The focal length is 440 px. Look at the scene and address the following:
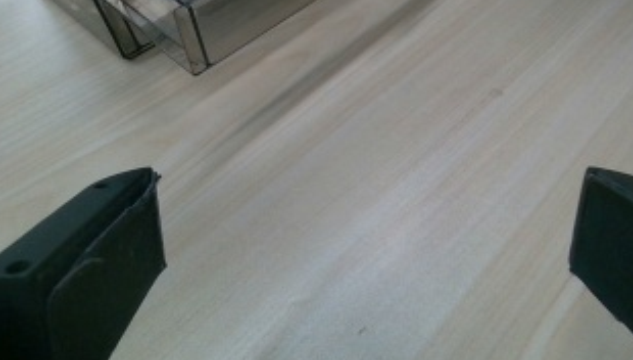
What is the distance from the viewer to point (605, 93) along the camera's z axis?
18.8cm

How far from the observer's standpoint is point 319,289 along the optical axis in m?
0.15

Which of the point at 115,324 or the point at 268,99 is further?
the point at 268,99

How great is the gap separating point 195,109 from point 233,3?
5.9cm

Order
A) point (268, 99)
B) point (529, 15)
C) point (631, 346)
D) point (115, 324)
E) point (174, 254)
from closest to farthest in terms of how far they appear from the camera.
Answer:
point (115, 324) < point (631, 346) < point (174, 254) < point (268, 99) < point (529, 15)

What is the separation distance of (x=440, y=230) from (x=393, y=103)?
0.212 feet

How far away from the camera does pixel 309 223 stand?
16.2 centimetres

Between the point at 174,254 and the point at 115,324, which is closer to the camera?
the point at 115,324

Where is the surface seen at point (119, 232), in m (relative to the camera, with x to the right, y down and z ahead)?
(-0.033, 0.009, 0.075)

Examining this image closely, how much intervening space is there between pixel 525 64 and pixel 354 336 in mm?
149

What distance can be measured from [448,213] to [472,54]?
0.09m

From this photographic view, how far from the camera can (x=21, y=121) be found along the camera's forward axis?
207 mm

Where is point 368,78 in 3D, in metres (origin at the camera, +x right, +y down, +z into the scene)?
(0.024, -0.048, 0.205)

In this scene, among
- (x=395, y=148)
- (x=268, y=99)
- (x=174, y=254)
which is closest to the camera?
(x=174, y=254)

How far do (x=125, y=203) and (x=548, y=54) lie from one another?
7.96 inches

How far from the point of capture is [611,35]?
210 mm

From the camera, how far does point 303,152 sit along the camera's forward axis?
182 millimetres

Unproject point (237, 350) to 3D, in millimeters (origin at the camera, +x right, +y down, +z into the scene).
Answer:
(-24, 52, 138)

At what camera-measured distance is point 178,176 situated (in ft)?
0.59

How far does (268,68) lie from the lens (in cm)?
21.6

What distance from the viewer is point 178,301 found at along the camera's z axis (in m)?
0.15

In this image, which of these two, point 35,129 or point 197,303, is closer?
point 197,303

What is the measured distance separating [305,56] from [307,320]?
0.13 m
